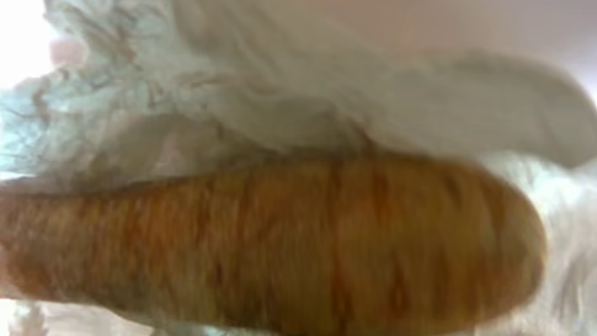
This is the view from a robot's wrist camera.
is the camera less than 20 cm away from point (181, 312)
Return a boolean.
True

i need the depth for point (488, 265)
Give it in cm. Number only.
7.5

Could you estimate how far point (459, 10) is from the camera? Give it in cm. Number only.
7.0

